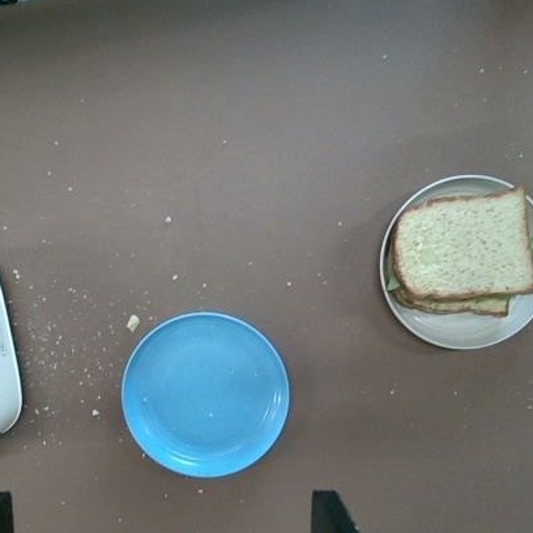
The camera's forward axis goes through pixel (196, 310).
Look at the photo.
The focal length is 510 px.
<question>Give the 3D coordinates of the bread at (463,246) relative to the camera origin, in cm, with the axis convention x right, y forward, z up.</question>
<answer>[28.8, 54.4, 6.9]</answer>
